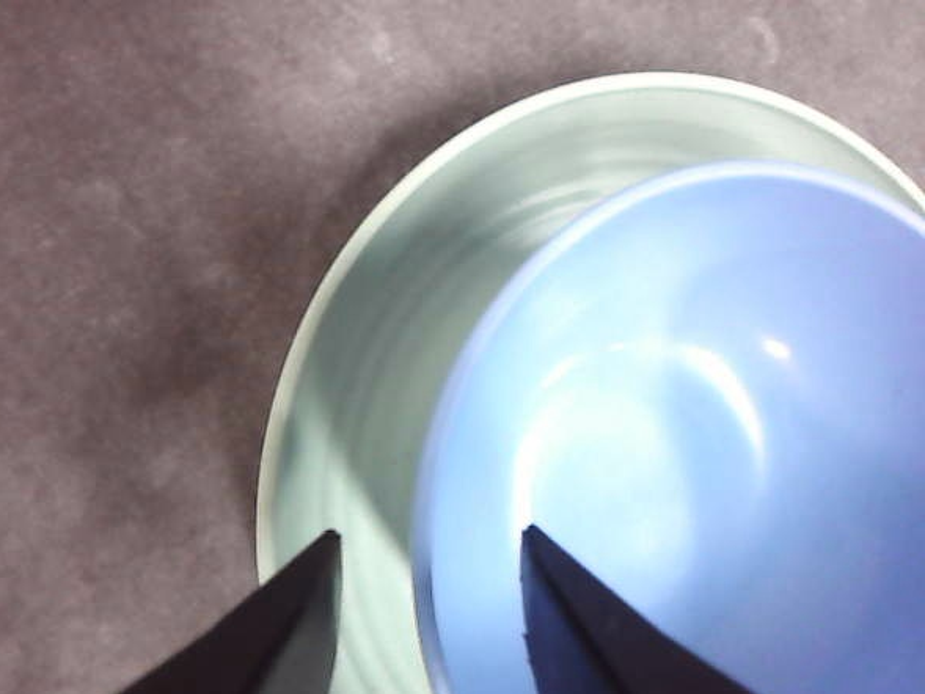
how much to move the arm left or right and up or down so it lines up with the blue bowl @ (685, 393)
Report lengths in cm. No need to be exact.
It needs 6 centimetres right and 0 centimetres up.
how much further does the gripper need to advance to be level with the blue bowl @ (685, 393)
Report lengths in cm. No need to be exact.
7 centimetres in the pointing direction.
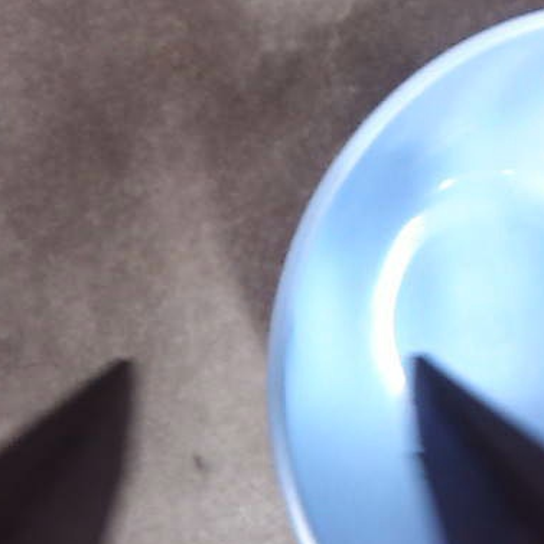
how much to move the arm left or right and up or down so it lines up with the blue bowl @ (514, 224)
Report lengths in cm. No need to be exact.
It needs 6 centimetres right and 1 centimetre up.
how much further does the gripper need to advance to be level with the blue bowl @ (514, 224)
Report lengths in cm. No need to be exact.
5 centimetres in the pointing direction.
